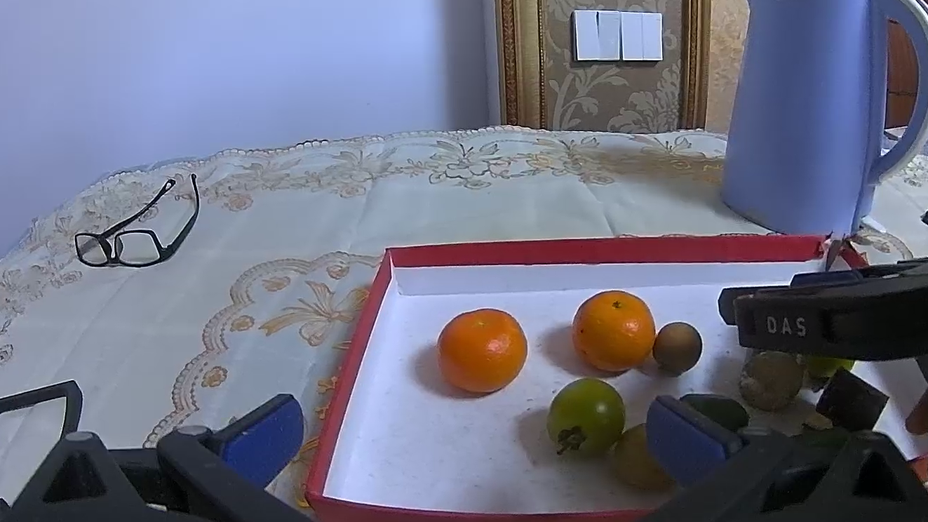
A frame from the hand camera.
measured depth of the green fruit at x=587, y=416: 8 inches
